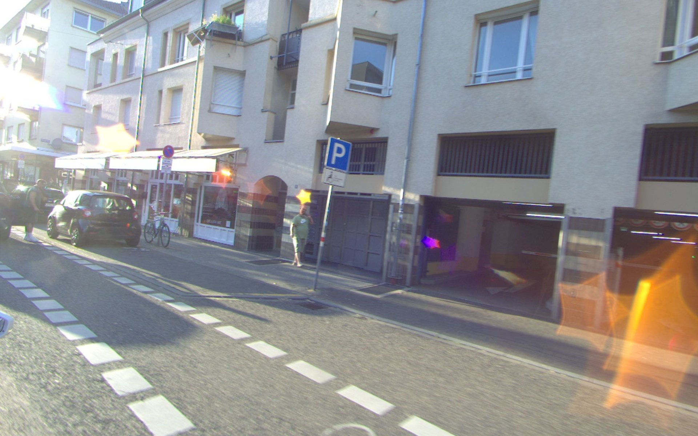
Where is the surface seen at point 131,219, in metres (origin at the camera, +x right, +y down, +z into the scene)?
(-6.62, -0.22, 10.83)

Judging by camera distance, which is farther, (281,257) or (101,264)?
(281,257)

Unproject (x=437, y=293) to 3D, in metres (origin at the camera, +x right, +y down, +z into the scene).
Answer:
(2.11, 1.53, 8.73)

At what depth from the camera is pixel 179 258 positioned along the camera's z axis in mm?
10107

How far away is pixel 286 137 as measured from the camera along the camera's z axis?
1203 cm

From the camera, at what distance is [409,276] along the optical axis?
912cm

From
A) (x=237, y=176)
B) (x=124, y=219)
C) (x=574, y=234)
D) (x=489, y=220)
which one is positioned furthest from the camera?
(x=489, y=220)

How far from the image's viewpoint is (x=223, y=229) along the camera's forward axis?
46.9 feet

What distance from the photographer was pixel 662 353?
5761 millimetres

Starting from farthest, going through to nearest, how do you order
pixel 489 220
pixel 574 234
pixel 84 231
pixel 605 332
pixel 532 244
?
1. pixel 532 244
2. pixel 489 220
3. pixel 84 231
4. pixel 574 234
5. pixel 605 332

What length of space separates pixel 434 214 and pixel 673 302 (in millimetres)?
8009

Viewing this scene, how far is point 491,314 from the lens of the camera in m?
7.21

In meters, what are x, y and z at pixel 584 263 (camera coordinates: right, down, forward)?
(4.56, 0.68, 7.01)

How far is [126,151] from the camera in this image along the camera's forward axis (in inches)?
770

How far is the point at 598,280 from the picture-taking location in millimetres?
6846

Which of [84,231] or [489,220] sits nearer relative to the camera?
[84,231]

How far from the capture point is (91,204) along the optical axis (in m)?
10.1

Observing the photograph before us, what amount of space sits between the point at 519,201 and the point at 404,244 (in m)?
2.86

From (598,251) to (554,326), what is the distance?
1642 millimetres

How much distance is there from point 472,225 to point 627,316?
216 inches

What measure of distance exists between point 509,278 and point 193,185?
13173mm

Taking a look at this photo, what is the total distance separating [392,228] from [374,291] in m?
1.88

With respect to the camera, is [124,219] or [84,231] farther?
[124,219]
